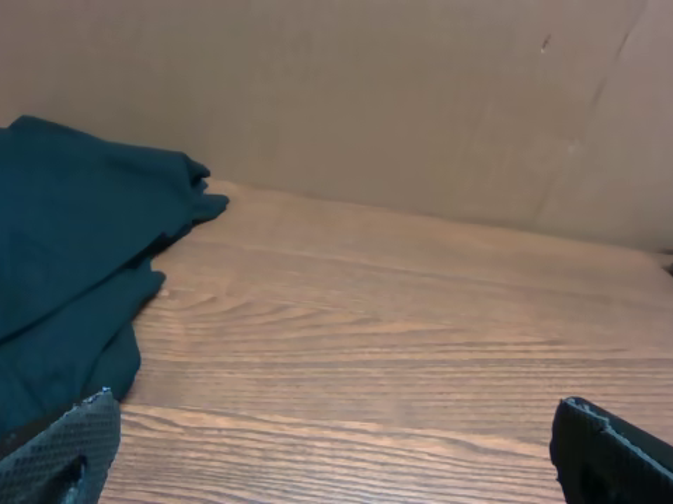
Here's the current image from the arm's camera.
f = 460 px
Prompt: left or right for the black garment seen at (37, 210)
Response: left

Prompt: Does the TCP fall short of the black garment seen at (37, 210) after 0.22 m along its heading?
Response: yes

